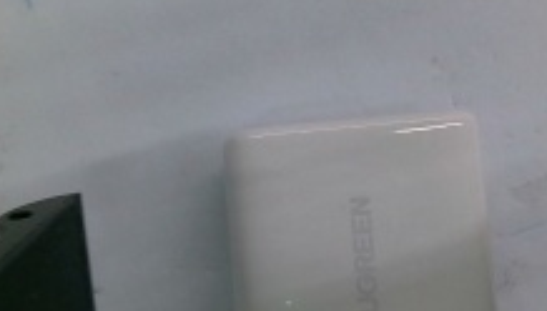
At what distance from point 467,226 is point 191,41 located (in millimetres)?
75

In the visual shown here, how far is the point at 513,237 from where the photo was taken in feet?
0.389

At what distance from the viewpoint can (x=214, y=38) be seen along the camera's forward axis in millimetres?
130

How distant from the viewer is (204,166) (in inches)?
4.90

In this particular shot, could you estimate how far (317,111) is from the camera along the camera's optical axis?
12.6 cm

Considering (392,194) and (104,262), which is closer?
(392,194)

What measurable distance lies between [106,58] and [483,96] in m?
0.087

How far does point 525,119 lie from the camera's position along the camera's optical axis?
12.3 centimetres

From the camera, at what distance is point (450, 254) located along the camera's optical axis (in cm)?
9.5

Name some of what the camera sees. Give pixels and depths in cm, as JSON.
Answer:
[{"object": "glossy white square wall charger", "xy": [362, 257], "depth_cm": 9.6}]

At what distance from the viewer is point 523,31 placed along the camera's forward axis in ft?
0.416

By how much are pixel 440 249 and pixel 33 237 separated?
6.7cm

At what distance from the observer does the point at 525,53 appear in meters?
0.126

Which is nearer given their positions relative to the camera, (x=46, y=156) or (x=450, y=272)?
(x=450, y=272)

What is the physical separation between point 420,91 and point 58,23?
0.086 metres

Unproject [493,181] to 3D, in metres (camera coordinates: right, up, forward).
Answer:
(0.049, -0.006, 0.121)

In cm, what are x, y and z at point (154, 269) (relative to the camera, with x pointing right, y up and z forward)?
(-2.7, -2.6, 12.1)

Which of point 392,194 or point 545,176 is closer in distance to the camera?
point 392,194
